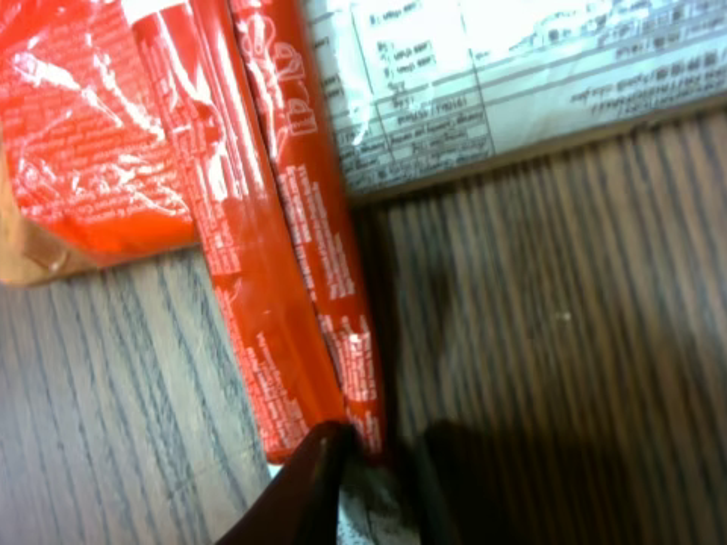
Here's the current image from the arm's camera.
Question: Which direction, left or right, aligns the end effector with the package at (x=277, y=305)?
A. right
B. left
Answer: B. left

